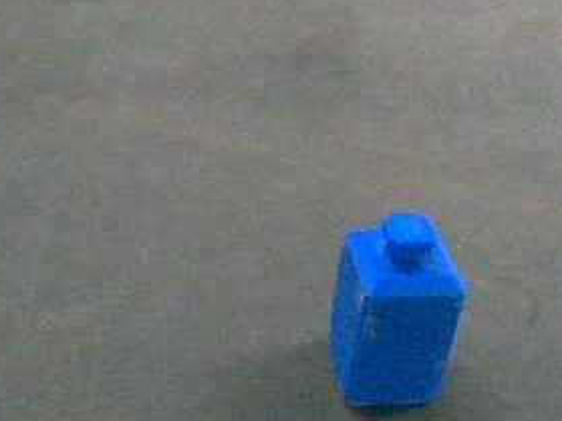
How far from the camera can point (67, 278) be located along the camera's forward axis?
1.477 feet

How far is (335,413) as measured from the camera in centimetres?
38.9

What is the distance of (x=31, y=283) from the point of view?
1.462 feet

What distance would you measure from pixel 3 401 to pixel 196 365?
0.093 metres

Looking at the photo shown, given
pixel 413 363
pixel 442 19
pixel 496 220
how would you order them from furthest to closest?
pixel 442 19, pixel 496 220, pixel 413 363

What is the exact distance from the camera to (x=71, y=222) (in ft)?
1.625

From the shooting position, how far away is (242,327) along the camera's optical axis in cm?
43.1

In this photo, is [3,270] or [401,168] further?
[401,168]

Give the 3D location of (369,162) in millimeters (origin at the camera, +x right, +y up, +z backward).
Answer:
(62, 35, -588)

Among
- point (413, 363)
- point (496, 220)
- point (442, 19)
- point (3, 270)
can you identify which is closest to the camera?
point (413, 363)

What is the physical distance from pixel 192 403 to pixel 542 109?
17.09 inches

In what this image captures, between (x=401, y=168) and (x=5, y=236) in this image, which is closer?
(x=5, y=236)

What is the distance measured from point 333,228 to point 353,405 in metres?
0.146

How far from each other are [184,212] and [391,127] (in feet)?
0.667

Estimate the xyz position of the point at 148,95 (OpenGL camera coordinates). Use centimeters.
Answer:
(-10.7, 9.3, -65.0)

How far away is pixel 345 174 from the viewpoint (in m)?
0.571

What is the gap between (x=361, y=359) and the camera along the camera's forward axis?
373 mm

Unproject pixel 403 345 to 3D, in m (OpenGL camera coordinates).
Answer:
(0.054, -0.060, -0.372)

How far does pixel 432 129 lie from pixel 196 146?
0.186m

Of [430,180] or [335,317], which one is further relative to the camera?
[430,180]

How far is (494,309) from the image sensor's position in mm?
463

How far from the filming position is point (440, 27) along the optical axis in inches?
32.98

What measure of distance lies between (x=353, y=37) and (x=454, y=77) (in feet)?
0.380
